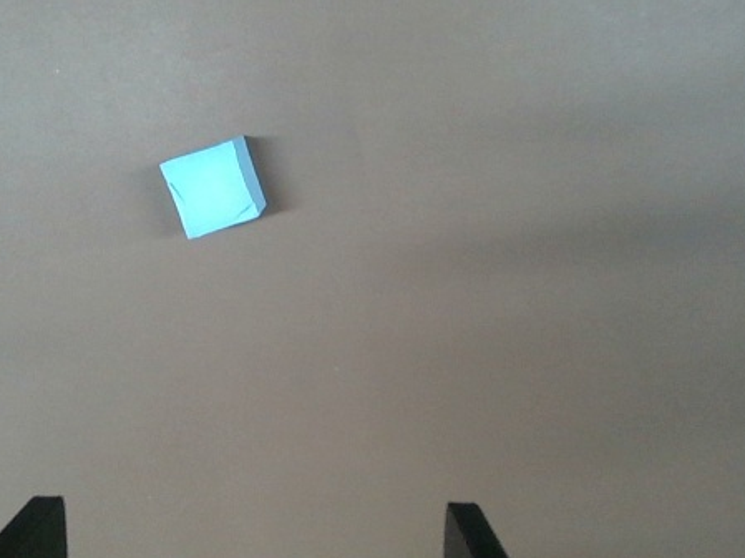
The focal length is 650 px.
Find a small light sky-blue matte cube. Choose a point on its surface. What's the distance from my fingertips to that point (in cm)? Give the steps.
Where the fingertips would meet: pixel (256, 539), depth ~ 16.4 cm
Small light sky-blue matte cube: pixel (213, 181), depth ~ 48.4 cm
Ahead = object depth - fingertip depth = 48.4 - 16.4 = 32.0 cm
Right of the fingertips ~ -5.3 cm
Down from the fingertips ~ -14.8 cm
Straight-line distance = sqrt(ahead**2 + right**2 + down**2) = sqrt(32.0**2 + (-5.3)**2 + (-14.8)**2) = 35.7 cm
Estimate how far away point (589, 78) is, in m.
0.50
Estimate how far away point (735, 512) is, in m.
0.59
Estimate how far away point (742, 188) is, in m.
0.51
